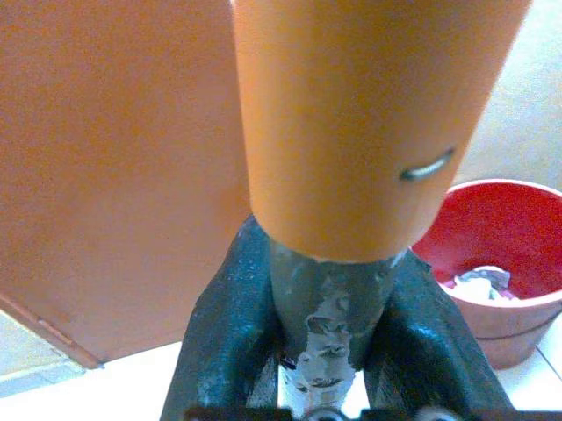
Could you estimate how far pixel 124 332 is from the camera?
933 mm

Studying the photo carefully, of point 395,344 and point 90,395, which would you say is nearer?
point 395,344

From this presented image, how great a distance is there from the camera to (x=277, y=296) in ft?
0.204

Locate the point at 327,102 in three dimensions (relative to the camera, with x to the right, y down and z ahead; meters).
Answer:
(0.005, -0.014, 0.045)

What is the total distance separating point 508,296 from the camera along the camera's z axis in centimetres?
69.5

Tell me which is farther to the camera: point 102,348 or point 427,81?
point 102,348

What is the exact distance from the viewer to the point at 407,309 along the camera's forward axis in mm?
61

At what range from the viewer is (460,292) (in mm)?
642

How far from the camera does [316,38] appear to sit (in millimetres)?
41

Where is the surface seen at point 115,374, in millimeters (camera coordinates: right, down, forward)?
(-440, 424, 919)

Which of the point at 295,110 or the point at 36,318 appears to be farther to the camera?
the point at 36,318

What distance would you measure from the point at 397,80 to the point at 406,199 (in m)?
0.018

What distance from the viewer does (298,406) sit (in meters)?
0.086

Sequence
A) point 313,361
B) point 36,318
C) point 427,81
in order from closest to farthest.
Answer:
point 427,81
point 313,361
point 36,318

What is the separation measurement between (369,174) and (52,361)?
3.775 ft

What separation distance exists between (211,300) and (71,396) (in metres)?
1.098

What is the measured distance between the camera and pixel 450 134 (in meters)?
0.048

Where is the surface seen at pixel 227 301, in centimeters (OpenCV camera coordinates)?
(-1.0, 1.5, 6.1)

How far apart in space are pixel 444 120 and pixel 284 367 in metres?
0.058

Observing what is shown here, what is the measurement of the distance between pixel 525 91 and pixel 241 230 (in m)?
0.709

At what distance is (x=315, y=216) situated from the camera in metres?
0.055

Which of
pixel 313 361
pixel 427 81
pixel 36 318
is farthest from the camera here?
pixel 36 318

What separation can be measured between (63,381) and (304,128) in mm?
1168
